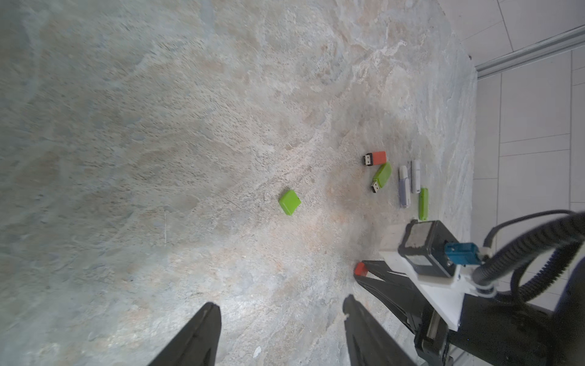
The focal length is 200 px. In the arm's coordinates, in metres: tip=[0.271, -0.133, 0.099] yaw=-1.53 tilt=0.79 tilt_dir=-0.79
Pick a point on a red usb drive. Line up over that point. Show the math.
Red usb drive: at (374, 158)
Spot straight below the gripper: (220, 262)
Offset right in the image: about 0.213 m
Offset up in the image: about 0.100 m
Image right, in the arm's axes = (cos(yaw), sin(yaw)) = (cos(-1.53), sin(-1.53)) = (0.041, -0.999)
Image up, in the arm's axes = (-sin(yaw), cos(yaw)) = (0.999, 0.041)
Move = offset right * image right + offset up * image up = 0.213 * (0.041, -0.999) + 0.100 * (0.999, 0.041) = (0.109, -0.209) m
Goal = tip + move = (0.271, -0.133) + (0.109, -0.209) = (0.380, -0.342) m
Length of the move = sqrt(0.109^2 + (-0.209)^2) = 0.236 m
Lined up already (within 0.02 m)? 0.236 >= 0.02, so no
